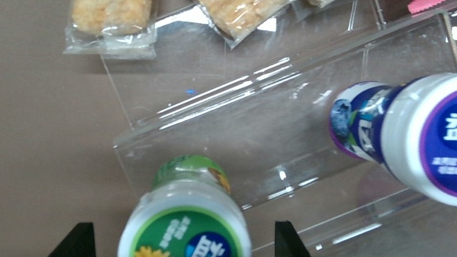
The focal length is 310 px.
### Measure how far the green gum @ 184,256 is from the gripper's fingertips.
3.5 cm away.

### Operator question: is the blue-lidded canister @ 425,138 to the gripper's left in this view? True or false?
false

